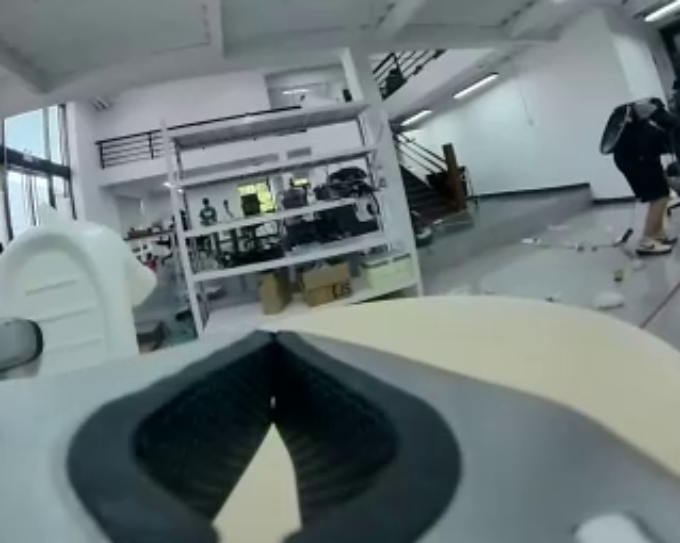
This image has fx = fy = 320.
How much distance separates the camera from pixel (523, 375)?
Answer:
Depth: 518 mm.
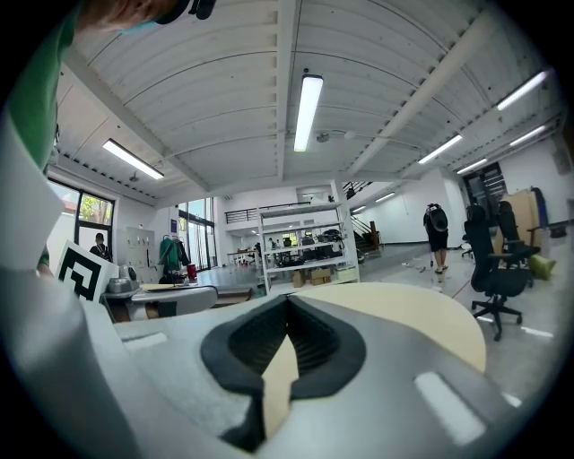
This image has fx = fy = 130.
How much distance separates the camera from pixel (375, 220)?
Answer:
Depth: 5421 mm.
